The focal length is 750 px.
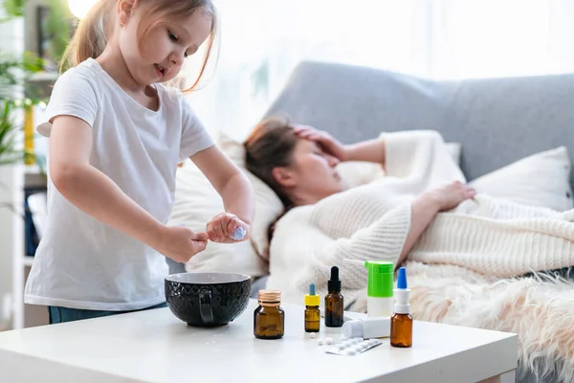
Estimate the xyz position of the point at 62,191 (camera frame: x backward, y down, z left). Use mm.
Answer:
(-1068, 1, 318)

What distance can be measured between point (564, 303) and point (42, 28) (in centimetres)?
268

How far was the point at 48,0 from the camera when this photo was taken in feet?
10.6

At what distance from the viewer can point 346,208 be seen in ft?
5.79

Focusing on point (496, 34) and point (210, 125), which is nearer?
point (496, 34)

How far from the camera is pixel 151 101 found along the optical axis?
1.34m

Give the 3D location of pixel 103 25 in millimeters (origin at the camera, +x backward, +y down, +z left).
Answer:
(-1343, -296, 326)

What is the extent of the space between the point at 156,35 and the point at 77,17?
1.67ft

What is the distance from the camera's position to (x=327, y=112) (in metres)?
2.25

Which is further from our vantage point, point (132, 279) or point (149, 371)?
point (132, 279)

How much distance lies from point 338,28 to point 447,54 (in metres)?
0.42

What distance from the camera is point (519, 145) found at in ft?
6.55

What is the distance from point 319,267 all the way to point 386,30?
4.58 ft

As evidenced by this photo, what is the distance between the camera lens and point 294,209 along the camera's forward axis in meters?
1.88

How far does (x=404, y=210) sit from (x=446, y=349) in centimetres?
73

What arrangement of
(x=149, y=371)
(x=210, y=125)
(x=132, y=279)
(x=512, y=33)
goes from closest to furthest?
(x=149, y=371)
(x=132, y=279)
(x=512, y=33)
(x=210, y=125)

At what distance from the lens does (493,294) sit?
1389mm

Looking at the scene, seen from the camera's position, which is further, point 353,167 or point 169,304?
point 353,167

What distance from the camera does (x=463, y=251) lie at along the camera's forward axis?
163cm

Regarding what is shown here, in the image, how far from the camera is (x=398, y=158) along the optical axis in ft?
6.72

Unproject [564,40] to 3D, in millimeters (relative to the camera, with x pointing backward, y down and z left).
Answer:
(-2357, -471, -869)

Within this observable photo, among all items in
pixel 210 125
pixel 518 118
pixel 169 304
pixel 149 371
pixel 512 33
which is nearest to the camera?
pixel 149 371

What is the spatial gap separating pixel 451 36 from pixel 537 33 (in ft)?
1.01
